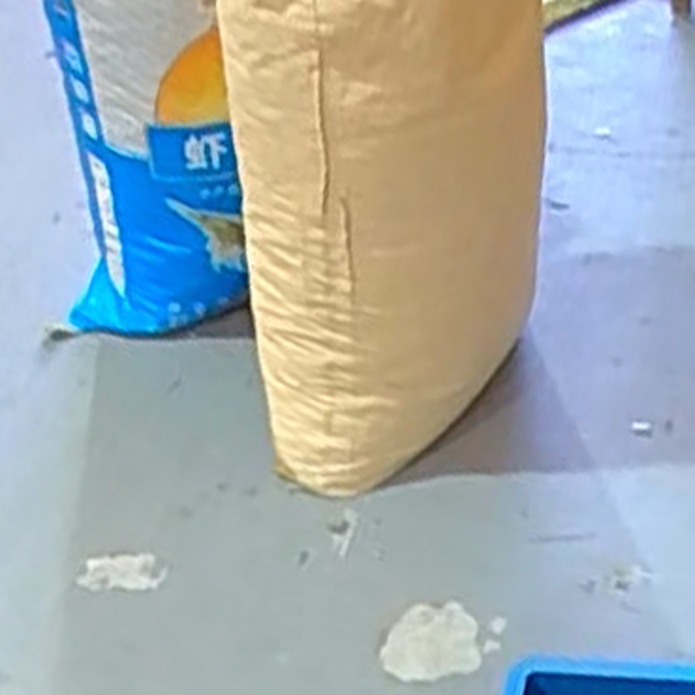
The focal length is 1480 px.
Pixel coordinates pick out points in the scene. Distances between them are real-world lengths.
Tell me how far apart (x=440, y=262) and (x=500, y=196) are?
0.310 feet

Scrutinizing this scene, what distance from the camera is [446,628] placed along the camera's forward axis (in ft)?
5.072

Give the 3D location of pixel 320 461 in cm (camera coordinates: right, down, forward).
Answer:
(-3.1, 13.1, 171.5)

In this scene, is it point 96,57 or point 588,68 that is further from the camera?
point 588,68

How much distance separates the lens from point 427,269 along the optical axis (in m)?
1.563

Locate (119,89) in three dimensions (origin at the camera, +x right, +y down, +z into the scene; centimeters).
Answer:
(-26.9, -30.5, 175.1)

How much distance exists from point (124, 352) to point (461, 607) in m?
0.691

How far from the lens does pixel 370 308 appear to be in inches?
62.20

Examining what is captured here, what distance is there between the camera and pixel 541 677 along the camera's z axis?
1.217 m

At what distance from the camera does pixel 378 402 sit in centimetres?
165.5

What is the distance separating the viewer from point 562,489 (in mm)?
1685

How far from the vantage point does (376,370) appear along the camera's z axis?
1626mm

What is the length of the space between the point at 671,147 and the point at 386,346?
88.5 cm

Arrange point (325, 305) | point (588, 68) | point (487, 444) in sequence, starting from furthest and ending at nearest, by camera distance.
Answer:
1. point (588, 68)
2. point (487, 444)
3. point (325, 305)

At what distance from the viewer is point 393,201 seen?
1.510 m

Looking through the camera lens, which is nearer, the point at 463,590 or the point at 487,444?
the point at 463,590

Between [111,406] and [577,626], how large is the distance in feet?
2.415

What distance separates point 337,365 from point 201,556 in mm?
304

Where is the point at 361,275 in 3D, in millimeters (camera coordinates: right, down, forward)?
(15, -76, 1554)

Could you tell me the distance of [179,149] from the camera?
179.6 cm

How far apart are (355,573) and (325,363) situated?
0.235m

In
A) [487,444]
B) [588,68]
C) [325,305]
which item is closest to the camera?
[325,305]

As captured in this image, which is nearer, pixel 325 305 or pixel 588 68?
pixel 325 305
